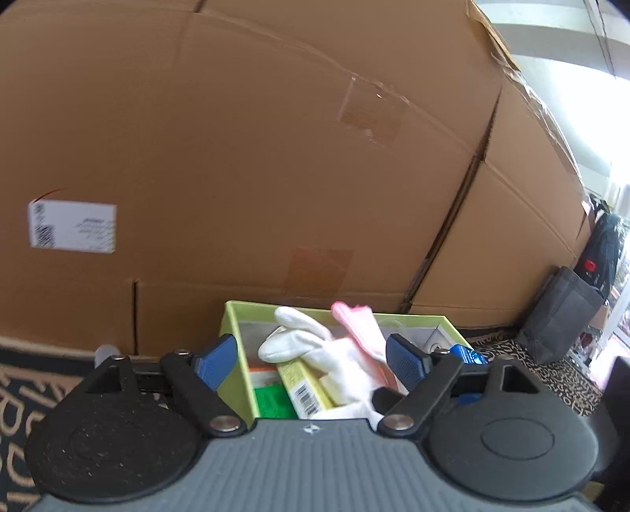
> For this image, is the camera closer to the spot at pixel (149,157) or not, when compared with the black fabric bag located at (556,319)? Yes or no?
Yes
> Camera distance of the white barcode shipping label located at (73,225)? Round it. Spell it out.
Seventeen centimetres
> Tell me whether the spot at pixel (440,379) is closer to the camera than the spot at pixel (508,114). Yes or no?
Yes
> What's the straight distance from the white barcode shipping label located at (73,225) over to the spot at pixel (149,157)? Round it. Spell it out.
Eight centimetres
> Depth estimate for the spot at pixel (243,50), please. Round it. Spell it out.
Sixteen centimetres
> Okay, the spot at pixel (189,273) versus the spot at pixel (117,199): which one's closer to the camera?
The spot at pixel (117,199)
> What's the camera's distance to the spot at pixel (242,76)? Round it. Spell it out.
Seventeen centimetres
